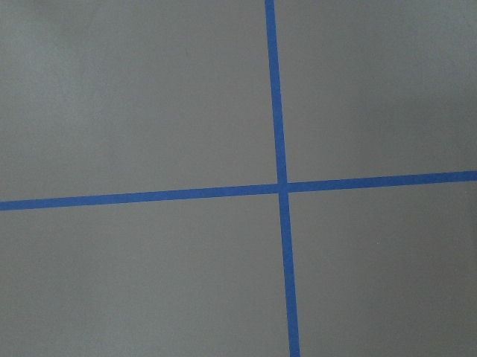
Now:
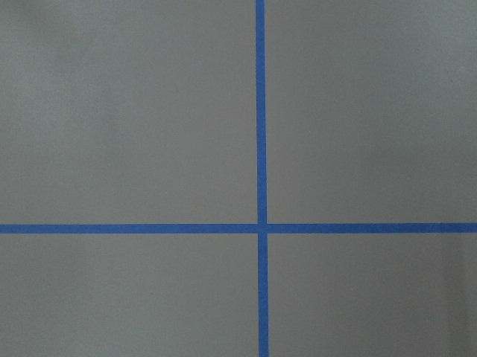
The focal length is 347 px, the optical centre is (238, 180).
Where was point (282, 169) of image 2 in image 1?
[299, 126]
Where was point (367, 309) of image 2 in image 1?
[393, 262]
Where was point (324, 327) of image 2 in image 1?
[351, 282]
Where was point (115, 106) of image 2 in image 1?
[125, 74]
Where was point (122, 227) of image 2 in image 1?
[141, 195]
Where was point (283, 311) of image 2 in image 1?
[309, 268]
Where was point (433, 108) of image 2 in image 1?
[450, 55]
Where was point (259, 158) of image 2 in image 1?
[275, 117]
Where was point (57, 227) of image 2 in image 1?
[75, 199]
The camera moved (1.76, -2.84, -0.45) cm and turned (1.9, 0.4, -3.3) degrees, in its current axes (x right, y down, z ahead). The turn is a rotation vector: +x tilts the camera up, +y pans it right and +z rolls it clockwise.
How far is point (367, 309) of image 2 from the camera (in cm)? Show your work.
In image 1: (393, 262)
Lens distortion: small
With the camera's turn undone = (393, 262) rotated by (-1.9, -0.4, 3.3) degrees = (386, 283)
Parallax in y = 283 - 309 = -26 px
Pixels from centre = 283 - 180 = 103 px
Depth = (focal length * move down - pixels from centre * move ahead) / parallax = (347 * (-2.84) - 103 * (-0.45)) / (-26) = (-985.48 - (-46.35)) / (-26) = -939.13 / (-26) = 36.1 cm
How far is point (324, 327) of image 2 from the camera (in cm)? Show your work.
In image 1: (351, 282)
Lens distortion: small
With the camera's turn undone = (351, 282) rotated by (-1.9, -0.4, 3.3) degrees = (343, 301)
Parallax in y = 301 - 327 = -26 px
Pixels from centre = 301 - 180 = 121 px
Depth = (focal length * move down - pixels from centre * move ahead) / parallax = (347 * (-2.84) - 121 * (-0.45)) / (-26) = (-985.48 - (-54.45)) / (-26) = -931.03 / (-26) = 35.8 cm
